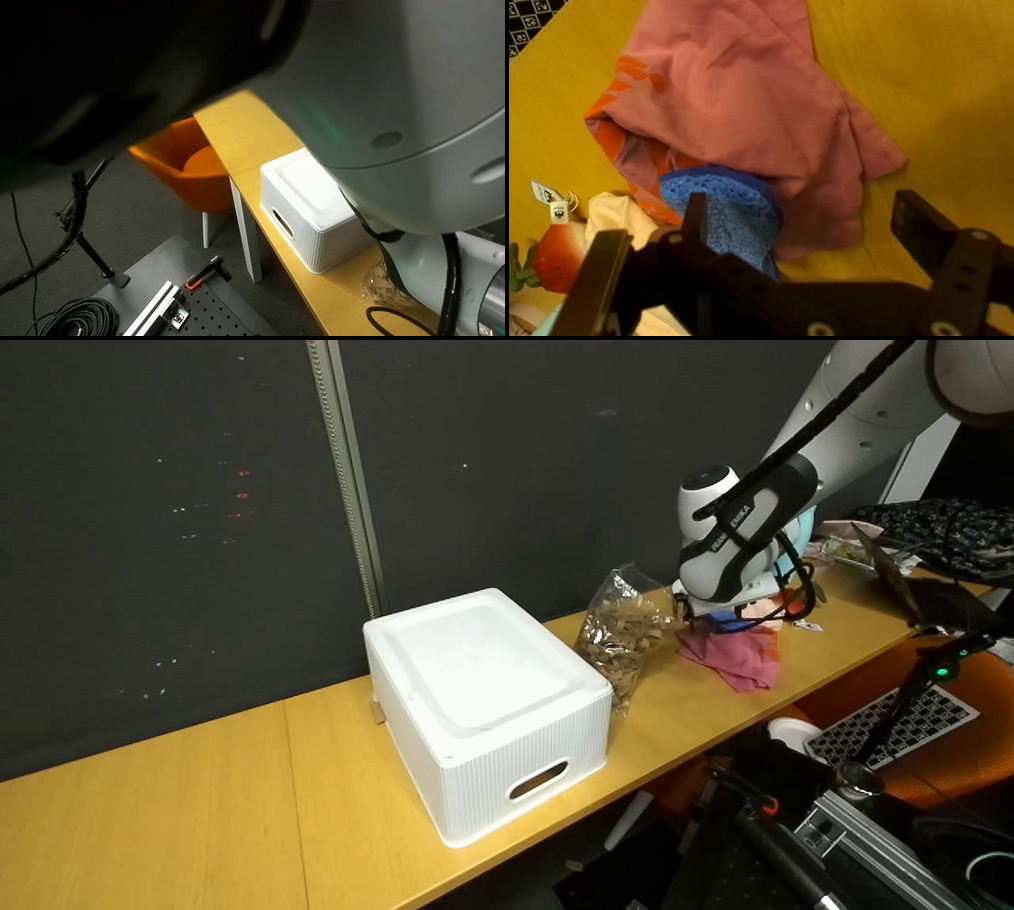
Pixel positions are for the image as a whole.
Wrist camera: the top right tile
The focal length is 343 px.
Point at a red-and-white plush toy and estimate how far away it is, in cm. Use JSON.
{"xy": [561, 256], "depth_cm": 36.5}
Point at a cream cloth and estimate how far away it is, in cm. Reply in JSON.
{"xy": [615, 214], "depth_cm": 30.0}
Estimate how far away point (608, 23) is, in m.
0.260
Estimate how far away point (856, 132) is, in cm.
22.0
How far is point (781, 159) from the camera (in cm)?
19.5
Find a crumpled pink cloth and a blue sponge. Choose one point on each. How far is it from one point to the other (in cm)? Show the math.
Crumpled pink cloth: at (731, 103), depth ≈ 20.1 cm
Blue sponge: at (741, 219), depth ≈ 19.6 cm
Offset across the image ≈ 6.8 cm
Depth offset = 20.1 − 19.6 = 0.5 cm
Straight-line distance = √(offset across the image² + depth offset²) = √(6.8² + 0.5²) = 6.8 cm
